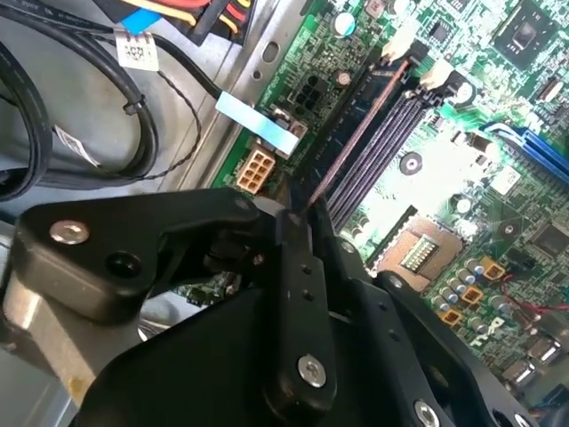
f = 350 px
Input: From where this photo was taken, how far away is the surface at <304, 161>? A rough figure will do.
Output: 6in
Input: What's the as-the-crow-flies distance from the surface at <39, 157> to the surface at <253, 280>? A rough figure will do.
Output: 4in
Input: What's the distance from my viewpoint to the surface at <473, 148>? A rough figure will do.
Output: 7in
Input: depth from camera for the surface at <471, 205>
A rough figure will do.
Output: 7in
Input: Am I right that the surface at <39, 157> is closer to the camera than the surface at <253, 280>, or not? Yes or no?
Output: no
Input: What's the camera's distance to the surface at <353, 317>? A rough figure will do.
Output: 3in
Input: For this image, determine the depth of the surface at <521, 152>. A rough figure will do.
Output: 7in
